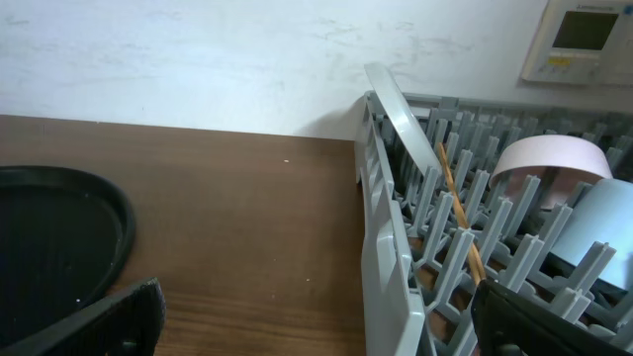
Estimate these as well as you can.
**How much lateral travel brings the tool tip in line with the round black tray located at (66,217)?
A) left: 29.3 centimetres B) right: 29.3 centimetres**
A

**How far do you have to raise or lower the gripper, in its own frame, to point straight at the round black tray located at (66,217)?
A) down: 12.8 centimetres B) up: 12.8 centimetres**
A

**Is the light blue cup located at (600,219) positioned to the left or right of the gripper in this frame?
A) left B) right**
B

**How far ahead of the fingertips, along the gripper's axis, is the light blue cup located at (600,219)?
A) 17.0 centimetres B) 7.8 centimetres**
A

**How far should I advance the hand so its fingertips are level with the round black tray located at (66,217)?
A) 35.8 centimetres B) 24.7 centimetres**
B

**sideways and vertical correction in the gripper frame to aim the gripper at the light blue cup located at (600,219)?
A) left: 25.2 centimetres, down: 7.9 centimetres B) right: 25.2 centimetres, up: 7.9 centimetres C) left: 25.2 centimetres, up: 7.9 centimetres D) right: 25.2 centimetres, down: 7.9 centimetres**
D

